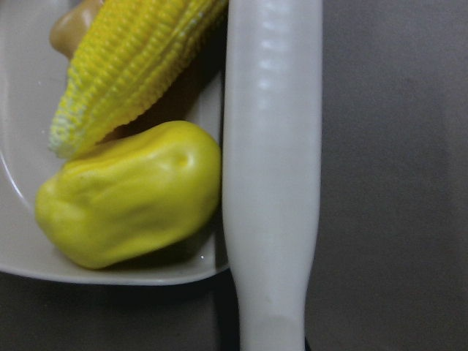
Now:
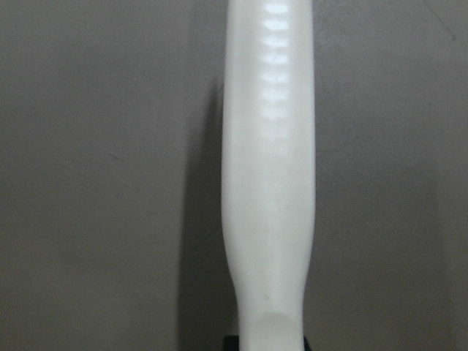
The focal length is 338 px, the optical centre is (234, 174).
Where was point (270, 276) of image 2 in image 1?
moved
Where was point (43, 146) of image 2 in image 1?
[380, 58]
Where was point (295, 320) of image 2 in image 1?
moved
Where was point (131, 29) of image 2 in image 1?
out of view
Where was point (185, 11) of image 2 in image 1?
out of view
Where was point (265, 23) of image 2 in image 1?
moved
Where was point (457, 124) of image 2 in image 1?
out of view
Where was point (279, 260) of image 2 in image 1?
moved
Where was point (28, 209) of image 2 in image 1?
[368, 137]
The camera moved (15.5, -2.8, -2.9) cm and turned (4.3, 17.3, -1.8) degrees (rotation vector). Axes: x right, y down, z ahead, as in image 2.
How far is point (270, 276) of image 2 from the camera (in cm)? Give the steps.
Match in image 1: it moved, so can't triangulate
Depth by eye ≈ 11.6 cm
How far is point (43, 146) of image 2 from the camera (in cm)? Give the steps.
Match in image 1: (380, 58)
Lens distortion: small
Corrected for the turn = (380, 58) rotated by (-4.3, -17.3, 1.8) degrees = (271, 96)
Shift in x = 271 - 43 = 228 px
Pixels from centre = 271 - 234 = 37 px
Depth = (focal length · move right - pixels from centre · move ahead) / shift = (338 · 15.5 - 37 · (-2.9)) / 228 = (5239 - (-107.3)) / 228 = 5346.3 / 228 = 23.4 cm
